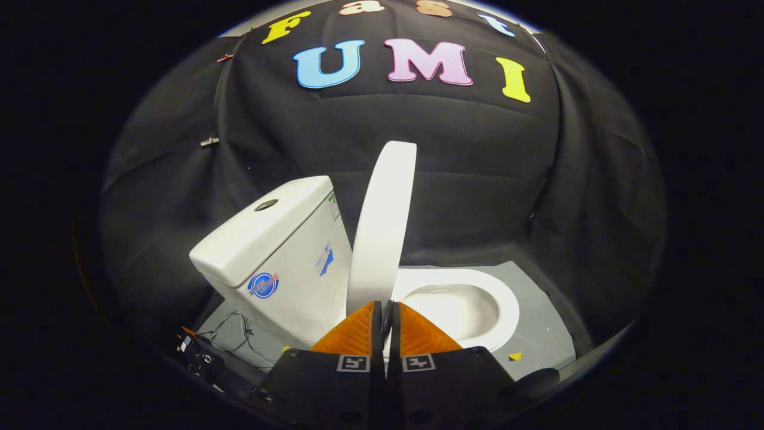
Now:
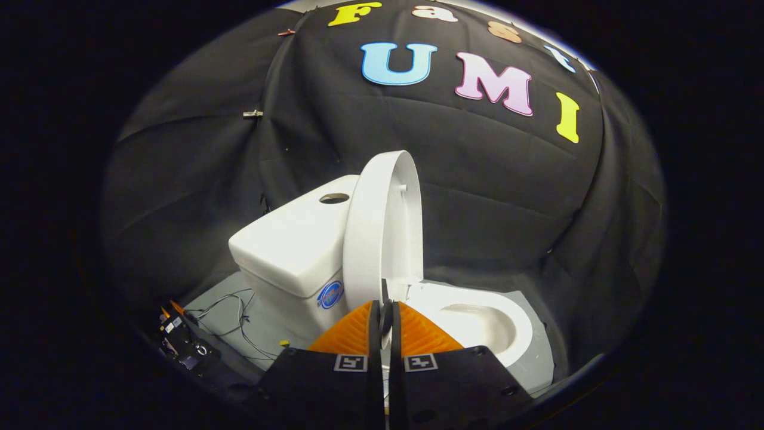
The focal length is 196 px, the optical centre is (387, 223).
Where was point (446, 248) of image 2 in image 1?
[421, 230]
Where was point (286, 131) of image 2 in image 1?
[244, 151]
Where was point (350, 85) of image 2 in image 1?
[290, 96]
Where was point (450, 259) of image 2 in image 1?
[429, 240]
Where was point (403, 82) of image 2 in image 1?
[337, 81]
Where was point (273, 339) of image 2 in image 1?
[277, 347]
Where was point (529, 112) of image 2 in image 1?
[468, 81]
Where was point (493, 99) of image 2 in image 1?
[428, 76]
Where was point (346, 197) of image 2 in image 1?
[276, 202]
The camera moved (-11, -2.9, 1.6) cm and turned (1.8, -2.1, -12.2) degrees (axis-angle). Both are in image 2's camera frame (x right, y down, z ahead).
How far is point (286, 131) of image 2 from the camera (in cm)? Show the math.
Same point in image 1: (244, 151)
Lens distortion: too large to triangulate
Depth by eye ≈ 74.7 cm
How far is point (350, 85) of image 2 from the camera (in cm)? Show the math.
Same point in image 1: (290, 96)
Lens distortion: too large to triangulate
Depth by eye ≈ 61.1 cm
